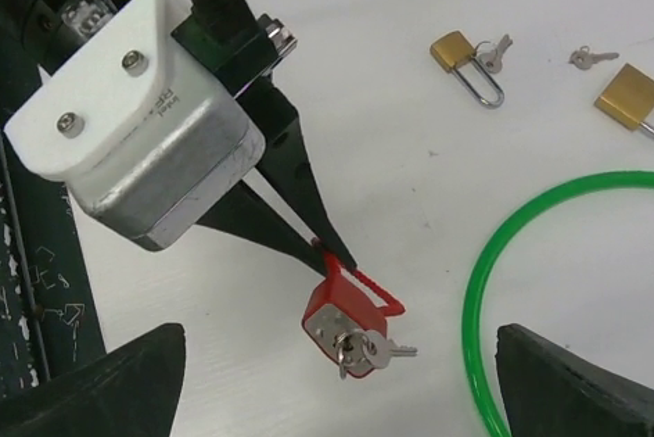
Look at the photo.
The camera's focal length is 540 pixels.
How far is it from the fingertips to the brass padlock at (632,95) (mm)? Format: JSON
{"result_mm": 401}
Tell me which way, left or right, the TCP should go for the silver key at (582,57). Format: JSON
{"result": "right"}
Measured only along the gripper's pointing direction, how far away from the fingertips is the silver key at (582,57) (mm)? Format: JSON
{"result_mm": 352}
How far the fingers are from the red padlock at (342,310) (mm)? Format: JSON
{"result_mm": 50}
